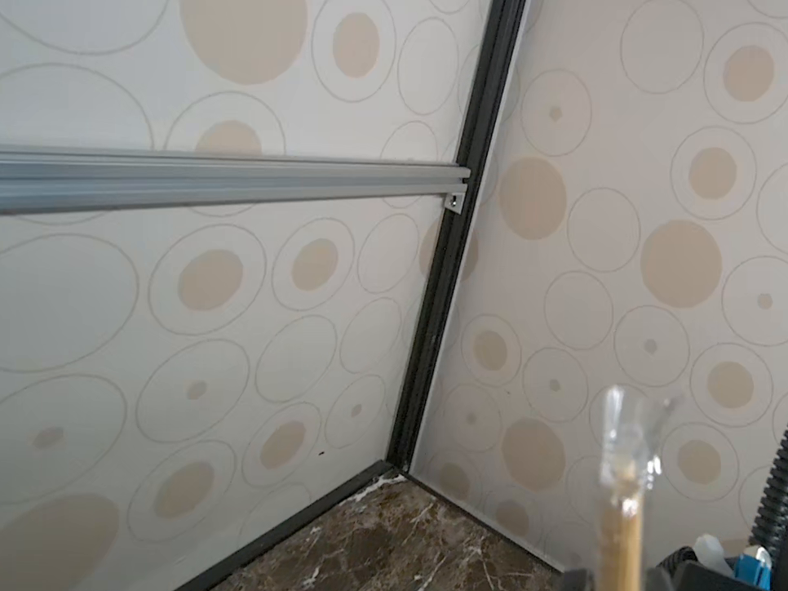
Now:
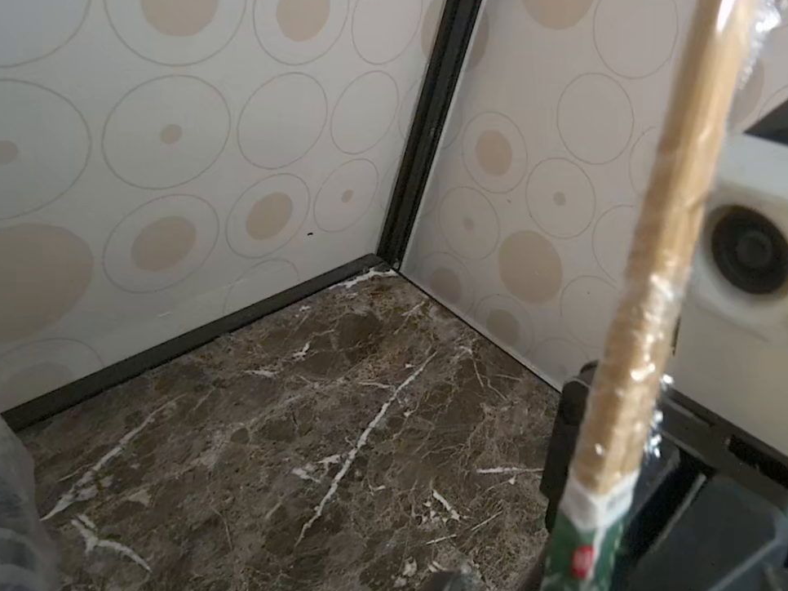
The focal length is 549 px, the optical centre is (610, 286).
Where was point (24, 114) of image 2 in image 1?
[73, 401]
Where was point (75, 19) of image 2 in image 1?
[123, 317]
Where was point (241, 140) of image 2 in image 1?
[258, 383]
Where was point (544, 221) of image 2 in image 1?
[542, 408]
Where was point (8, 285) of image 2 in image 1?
[39, 557]
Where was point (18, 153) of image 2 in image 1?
[63, 435]
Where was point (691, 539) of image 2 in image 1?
moved
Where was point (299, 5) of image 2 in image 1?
[311, 262]
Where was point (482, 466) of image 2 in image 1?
out of view
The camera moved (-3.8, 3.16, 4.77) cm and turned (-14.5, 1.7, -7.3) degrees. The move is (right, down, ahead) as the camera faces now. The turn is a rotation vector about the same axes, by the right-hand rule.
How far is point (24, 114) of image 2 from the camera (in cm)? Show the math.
Match in image 1: (73, 401)
Lens distortion: small, but non-square pixels can throw off triangulation
Depth ≈ 37.7 cm
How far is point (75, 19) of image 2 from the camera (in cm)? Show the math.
Match in image 1: (123, 317)
Lens distortion: small, but non-square pixels can throw off triangulation
Depth ≈ 37.2 cm
